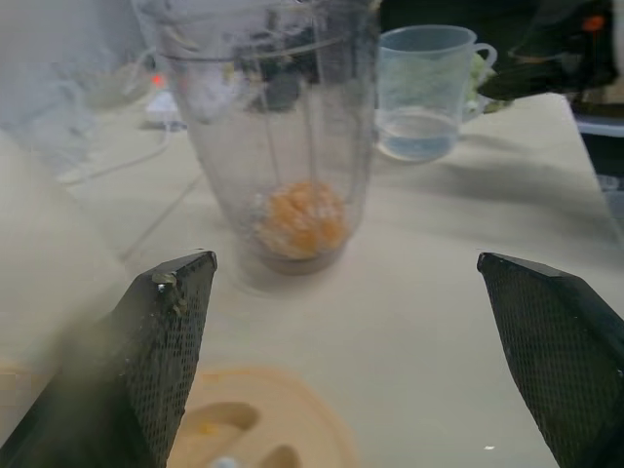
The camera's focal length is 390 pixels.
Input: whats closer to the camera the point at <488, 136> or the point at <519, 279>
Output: the point at <519, 279>
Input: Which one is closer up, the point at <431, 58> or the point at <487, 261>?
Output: the point at <487, 261>
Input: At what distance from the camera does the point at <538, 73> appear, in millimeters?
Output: 305 mm
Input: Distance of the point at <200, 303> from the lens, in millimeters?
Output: 87 mm
